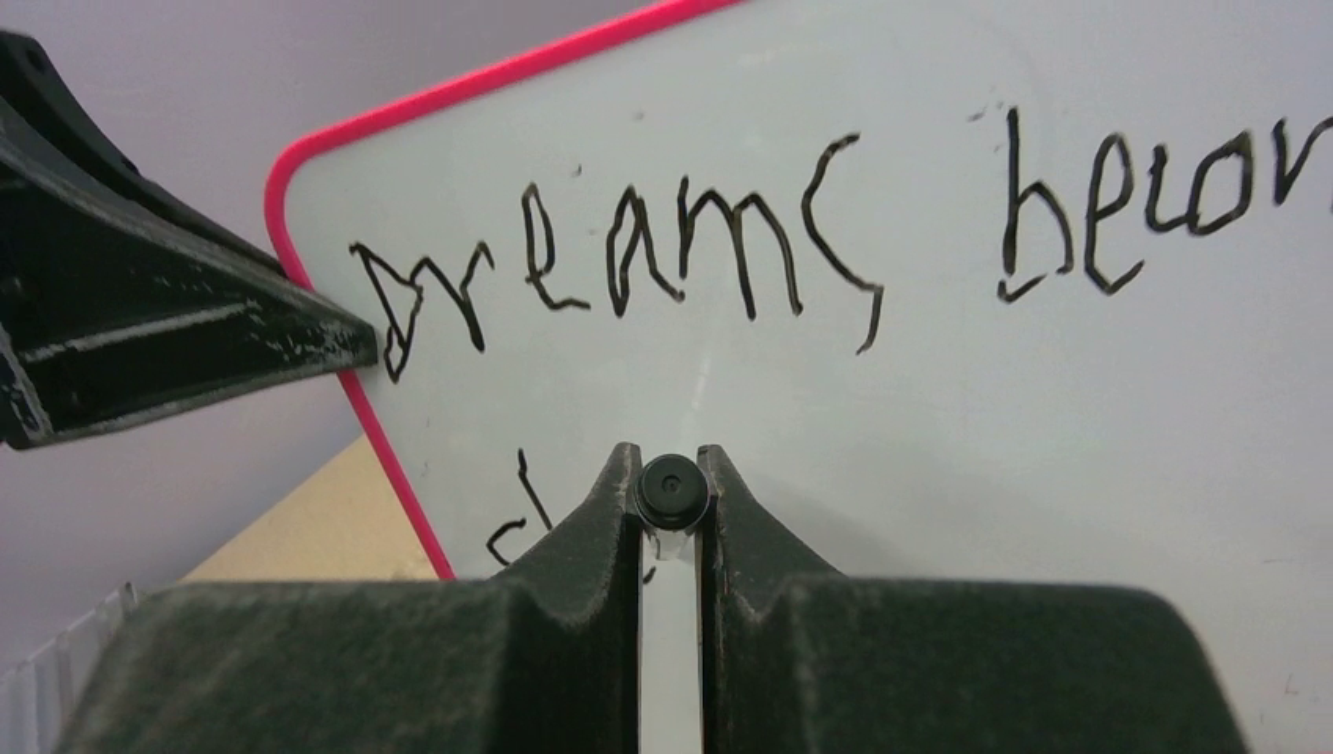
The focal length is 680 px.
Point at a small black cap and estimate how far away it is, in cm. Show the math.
Position in the image: (673, 486)
Endpoints: (672, 454), (672, 530)
Size in pixels = 530 − 454 = 76 px
Physical size ≈ 1.4 cm
Distance from the camera = focal length × physical size / size in pixels = 680 × 1.4 / 76 = 12.5 cm
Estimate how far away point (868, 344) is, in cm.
19.0
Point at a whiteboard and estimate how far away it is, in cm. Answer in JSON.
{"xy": [987, 344], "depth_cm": 18.5}
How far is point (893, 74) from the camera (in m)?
0.17
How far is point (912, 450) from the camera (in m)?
0.20
